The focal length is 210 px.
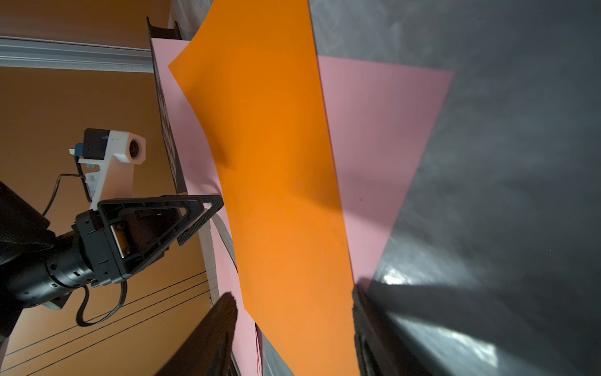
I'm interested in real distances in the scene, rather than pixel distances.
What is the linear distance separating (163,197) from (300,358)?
0.581ft

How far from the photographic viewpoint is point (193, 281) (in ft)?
2.37

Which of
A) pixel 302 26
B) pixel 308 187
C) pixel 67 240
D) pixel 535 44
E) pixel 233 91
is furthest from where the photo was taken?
pixel 67 240

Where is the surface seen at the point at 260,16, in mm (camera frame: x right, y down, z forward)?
(-18, -83, 112)

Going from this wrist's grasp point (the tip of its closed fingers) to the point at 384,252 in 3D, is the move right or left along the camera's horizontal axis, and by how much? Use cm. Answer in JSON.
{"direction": "right", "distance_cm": 3.5}

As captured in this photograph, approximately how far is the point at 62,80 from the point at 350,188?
726mm

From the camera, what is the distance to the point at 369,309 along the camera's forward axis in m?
0.08

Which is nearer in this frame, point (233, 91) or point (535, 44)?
point (535, 44)

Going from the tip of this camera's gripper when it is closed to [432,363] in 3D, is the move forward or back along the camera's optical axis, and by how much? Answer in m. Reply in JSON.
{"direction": "back", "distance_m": 0.021}

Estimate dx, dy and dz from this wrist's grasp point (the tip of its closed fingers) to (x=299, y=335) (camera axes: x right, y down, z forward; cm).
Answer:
(0.3, 5.6, 6.5)

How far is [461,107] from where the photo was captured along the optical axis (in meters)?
0.05

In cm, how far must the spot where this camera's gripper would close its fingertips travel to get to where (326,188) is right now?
5.1

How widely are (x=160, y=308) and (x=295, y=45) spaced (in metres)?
0.84

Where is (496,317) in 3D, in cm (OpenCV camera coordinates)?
(5.4, 3.3, 5.6)

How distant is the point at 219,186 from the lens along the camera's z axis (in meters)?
0.27

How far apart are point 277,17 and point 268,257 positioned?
154 millimetres

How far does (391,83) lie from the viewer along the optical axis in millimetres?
67

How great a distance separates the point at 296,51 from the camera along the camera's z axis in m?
0.10

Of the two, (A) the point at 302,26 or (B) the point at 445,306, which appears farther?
(A) the point at 302,26

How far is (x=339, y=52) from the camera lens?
0.264 ft

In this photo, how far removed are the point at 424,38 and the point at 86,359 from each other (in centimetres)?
95.8

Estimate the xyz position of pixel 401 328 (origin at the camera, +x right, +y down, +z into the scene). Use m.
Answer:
(0.042, 0.053, 0.083)

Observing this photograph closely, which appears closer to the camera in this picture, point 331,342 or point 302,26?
point 302,26

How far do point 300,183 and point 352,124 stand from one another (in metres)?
0.04

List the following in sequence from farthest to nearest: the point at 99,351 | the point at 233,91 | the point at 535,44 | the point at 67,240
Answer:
the point at 99,351 > the point at 67,240 > the point at 233,91 > the point at 535,44

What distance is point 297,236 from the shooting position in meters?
0.13

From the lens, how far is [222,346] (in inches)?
3.15
